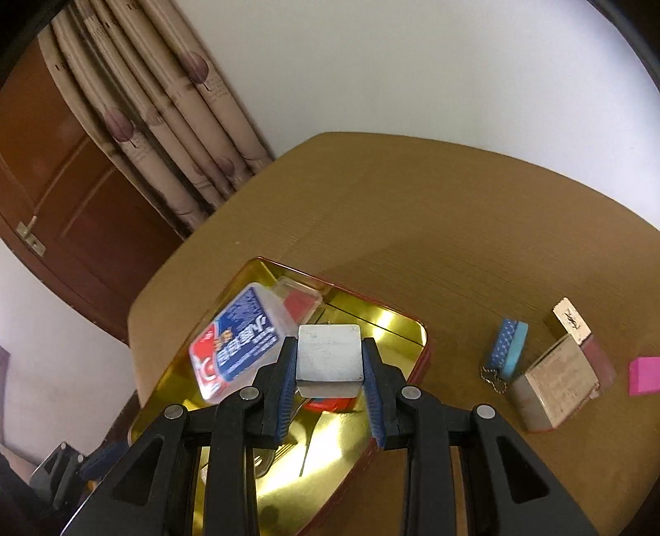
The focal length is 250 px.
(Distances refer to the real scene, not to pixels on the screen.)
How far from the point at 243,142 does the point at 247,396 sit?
0.855m

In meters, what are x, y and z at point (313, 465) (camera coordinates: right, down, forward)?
(-0.010, 0.138, 0.153)

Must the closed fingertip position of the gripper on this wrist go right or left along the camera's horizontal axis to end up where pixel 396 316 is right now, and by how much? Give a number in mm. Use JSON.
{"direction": "right", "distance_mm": 42}

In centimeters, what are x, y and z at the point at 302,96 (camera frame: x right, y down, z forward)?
(-5.7, -43.2, 48.4)

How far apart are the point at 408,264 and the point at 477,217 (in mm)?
94

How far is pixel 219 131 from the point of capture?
676 millimetres

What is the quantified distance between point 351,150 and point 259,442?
0.438 meters

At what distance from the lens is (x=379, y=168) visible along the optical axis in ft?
1.098

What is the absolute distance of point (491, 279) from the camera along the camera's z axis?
0.182 m

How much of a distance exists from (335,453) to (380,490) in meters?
0.044

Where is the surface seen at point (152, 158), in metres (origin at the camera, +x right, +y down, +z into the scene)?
(-0.535, -0.375, 0.581)

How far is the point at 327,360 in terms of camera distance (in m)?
0.106

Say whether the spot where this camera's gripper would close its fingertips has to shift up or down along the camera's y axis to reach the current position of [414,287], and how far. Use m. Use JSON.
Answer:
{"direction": "up", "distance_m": 0.030}

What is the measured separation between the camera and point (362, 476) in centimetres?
13.6

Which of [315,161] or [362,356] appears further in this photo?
[315,161]

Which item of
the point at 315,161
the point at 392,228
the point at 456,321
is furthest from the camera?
the point at 315,161

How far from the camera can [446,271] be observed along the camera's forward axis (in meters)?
0.205

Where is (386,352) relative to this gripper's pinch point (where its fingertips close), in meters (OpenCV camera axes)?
(0.043, 0.017, 0.051)

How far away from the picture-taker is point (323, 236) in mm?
293

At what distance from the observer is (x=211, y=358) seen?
0.170 m

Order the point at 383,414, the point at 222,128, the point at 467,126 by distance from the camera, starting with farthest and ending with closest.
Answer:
the point at 222,128 → the point at 467,126 → the point at 383,414

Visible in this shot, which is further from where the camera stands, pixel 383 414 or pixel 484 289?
pixel 484 289

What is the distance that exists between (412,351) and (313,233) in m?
0.188

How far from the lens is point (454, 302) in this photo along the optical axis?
18.6 centimetres

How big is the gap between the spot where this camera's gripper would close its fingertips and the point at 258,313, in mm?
66

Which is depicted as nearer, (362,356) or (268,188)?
(362,356)

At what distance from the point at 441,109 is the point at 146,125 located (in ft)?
2.596
